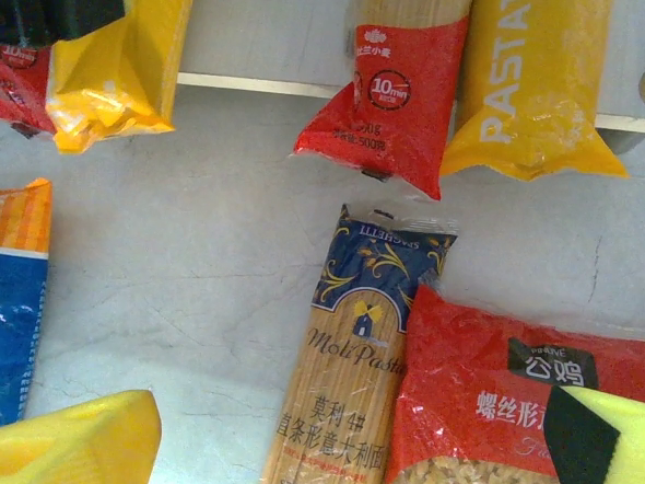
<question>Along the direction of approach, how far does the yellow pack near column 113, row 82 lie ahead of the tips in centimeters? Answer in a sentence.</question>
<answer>That'd be 17.0 centimeters.</answer>
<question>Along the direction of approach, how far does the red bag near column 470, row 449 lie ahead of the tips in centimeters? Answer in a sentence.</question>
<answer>That'd be 9.5 centimeters.</answer>
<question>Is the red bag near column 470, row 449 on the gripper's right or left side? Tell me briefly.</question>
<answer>Hmm, right.</answer>
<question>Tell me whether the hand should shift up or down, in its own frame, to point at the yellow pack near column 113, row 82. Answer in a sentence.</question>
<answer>Shift up.</answer>
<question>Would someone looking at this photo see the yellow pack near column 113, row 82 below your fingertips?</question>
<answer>No.</answer>
